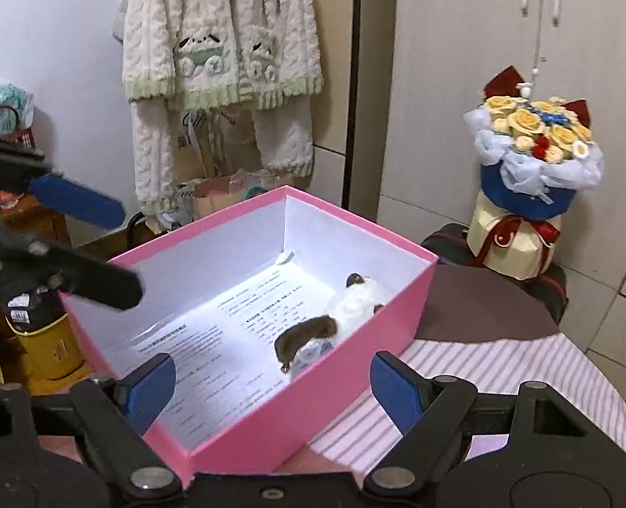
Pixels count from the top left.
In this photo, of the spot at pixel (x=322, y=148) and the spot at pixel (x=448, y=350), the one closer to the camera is the spot at pixel (x=448, y=350).
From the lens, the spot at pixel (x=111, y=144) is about 1.435 m away.
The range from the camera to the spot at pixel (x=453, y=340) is 0.436 m.
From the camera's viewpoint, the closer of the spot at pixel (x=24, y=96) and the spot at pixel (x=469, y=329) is the spot at pixel (x=469, y=329).
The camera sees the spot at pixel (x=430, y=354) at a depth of 0.418 m.
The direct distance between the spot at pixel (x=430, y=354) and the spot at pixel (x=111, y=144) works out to 1.473 m.
